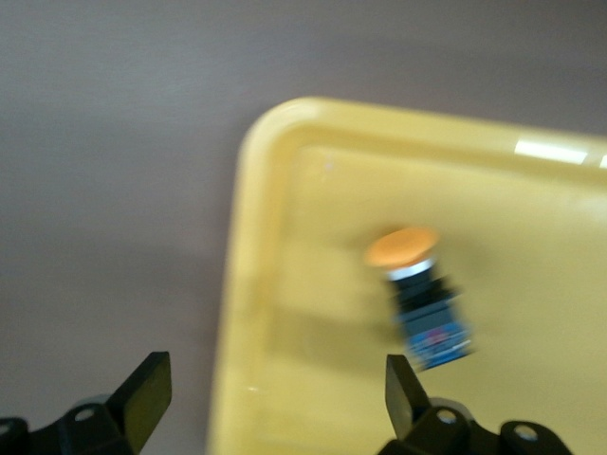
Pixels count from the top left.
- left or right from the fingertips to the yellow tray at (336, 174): right
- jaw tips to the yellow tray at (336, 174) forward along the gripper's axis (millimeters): 75
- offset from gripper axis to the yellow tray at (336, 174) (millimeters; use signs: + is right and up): [30, 85]
